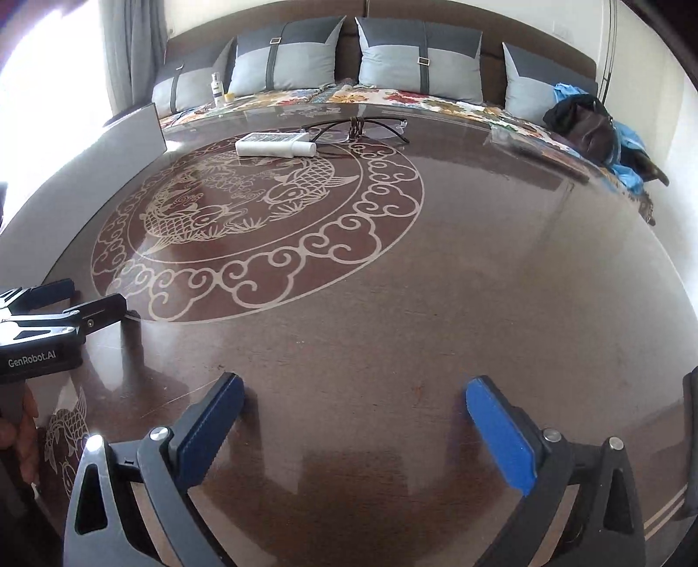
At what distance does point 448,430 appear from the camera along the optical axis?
0.336ft

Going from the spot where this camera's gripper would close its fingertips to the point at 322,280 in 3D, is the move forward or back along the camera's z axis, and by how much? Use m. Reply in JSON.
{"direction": "forward", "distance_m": 0.023}

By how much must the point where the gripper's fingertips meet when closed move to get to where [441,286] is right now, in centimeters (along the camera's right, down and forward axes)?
(5.0, -4.4, 2.1)

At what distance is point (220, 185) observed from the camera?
227 millimetres

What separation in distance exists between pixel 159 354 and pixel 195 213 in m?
0.136

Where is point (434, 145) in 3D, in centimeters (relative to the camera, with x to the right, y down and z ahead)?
(10.2, -19.3, 28.8)

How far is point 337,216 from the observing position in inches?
7.41

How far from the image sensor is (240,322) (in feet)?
0.443

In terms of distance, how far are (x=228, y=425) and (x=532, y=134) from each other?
111.4 cm

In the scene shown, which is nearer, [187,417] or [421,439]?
[187,417]

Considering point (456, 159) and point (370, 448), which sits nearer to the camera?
point (370, 448)

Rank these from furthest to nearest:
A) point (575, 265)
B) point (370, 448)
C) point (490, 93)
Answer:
point (490, 93), point (575, 265), point (370, 448)

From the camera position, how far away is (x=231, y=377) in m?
0.103

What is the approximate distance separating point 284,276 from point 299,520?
12.9cm

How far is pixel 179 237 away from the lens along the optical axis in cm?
18.1

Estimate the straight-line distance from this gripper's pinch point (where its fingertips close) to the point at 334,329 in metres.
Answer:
0.024

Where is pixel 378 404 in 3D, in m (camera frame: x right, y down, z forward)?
(0.011, 0.046, 0.110)

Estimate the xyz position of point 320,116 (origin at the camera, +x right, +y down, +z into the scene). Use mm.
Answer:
(-54, -301, 368)

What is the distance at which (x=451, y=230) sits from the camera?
0.595ft

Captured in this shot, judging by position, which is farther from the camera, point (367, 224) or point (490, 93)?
point (490, 93)

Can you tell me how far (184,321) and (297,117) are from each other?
15.60 inches

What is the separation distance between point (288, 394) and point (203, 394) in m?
0.044

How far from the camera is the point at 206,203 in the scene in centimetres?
20.9

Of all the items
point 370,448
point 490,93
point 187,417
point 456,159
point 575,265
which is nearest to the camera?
point 187,417

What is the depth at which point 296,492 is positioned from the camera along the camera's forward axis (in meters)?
0.086

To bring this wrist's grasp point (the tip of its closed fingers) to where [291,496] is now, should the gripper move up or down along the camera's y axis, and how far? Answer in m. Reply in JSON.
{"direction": "down", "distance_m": 0.044}

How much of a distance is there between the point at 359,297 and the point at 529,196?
229mm
